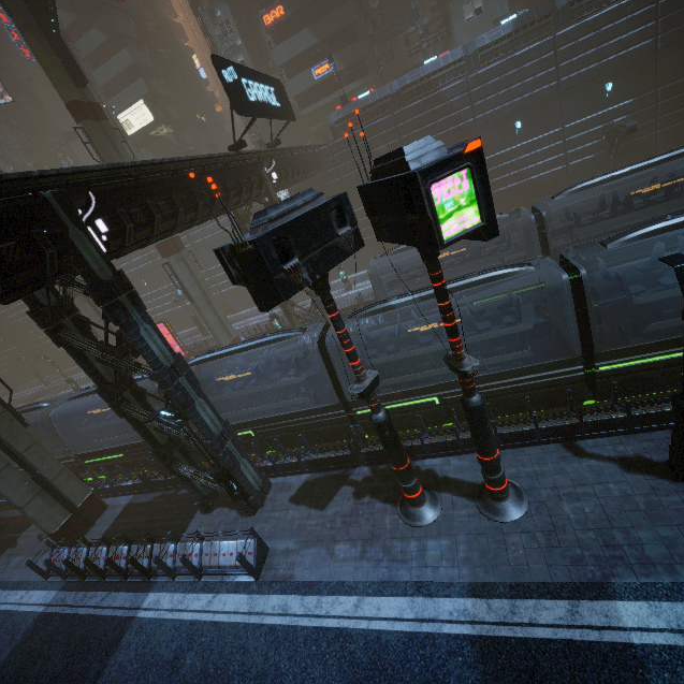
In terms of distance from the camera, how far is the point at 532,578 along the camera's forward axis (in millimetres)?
8141

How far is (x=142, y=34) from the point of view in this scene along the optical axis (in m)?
42.8

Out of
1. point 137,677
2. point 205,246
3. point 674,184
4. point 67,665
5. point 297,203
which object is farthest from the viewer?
point 205,246

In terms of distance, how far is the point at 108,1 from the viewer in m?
39.0

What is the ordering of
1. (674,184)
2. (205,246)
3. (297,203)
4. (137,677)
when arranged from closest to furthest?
(297,203) → (137,677) → (674,184) → (205,246)

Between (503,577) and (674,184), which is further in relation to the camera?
(674,184)

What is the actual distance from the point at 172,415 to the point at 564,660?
1143 cm

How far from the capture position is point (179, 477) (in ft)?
43.8

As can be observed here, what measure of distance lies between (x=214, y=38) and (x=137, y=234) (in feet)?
130

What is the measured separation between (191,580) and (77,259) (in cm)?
1079

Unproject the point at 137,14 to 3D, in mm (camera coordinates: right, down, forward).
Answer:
(-25533, -40926, 42960)

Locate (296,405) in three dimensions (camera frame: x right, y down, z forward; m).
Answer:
(-2.02, 2.84, 15.36)

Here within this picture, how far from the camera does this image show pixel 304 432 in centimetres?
1488

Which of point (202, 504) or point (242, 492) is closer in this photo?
point (242, 492)

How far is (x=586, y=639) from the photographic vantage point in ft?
22.8

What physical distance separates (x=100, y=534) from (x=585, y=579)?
18.7 meters

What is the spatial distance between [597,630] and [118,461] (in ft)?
68.9

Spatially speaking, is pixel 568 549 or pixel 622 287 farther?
pixel 622 287

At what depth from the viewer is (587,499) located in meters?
9.11

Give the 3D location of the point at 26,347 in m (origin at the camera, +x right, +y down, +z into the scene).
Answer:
(-47.66, 0.84, 51.90)

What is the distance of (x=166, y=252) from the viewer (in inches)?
976

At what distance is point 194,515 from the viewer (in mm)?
14388

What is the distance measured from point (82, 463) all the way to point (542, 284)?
26.5 meters
